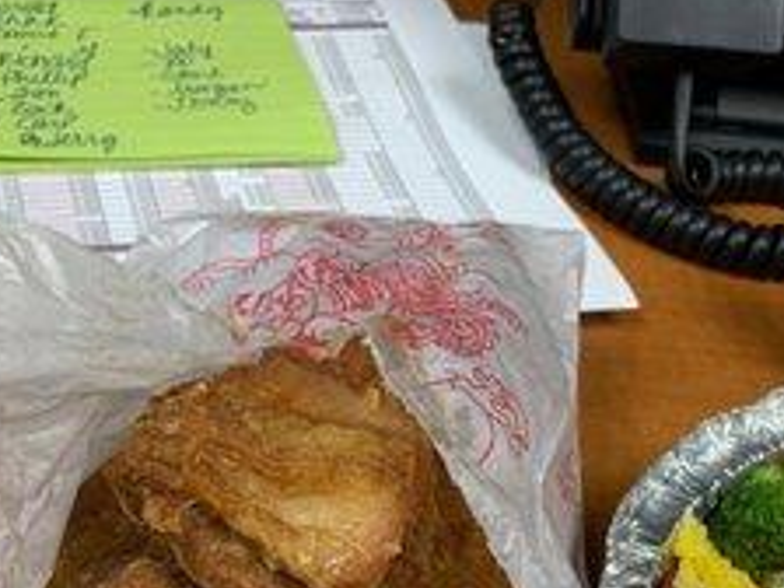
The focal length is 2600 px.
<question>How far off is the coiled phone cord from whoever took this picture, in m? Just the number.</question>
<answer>0.76</answer>
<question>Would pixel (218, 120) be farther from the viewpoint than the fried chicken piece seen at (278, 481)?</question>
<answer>yep</answer>
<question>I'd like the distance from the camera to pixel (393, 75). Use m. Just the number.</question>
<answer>0.79</answer>
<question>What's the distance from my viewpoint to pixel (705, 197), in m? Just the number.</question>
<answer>0.76</answer>
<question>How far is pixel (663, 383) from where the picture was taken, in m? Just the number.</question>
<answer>0.70</answer>
